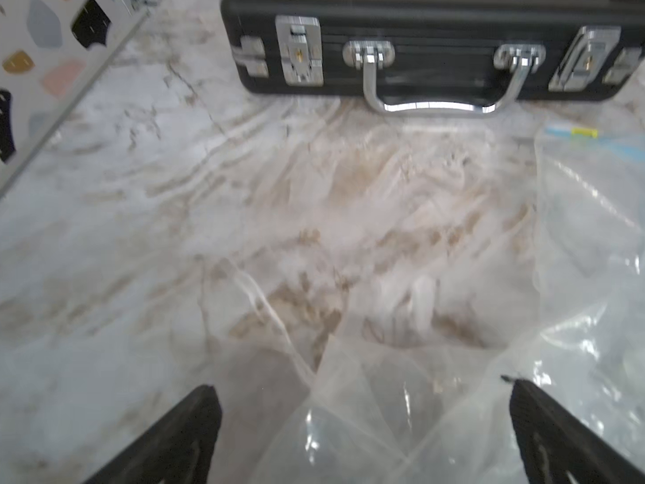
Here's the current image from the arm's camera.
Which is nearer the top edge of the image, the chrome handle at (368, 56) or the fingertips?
the chrome handle at (368, 56)
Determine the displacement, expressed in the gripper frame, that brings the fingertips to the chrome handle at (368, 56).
0.2 centimeters right / 9.5 centimeters up / 16.6 centimeters forward
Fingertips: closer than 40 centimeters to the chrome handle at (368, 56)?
yes
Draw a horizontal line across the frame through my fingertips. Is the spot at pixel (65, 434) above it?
no
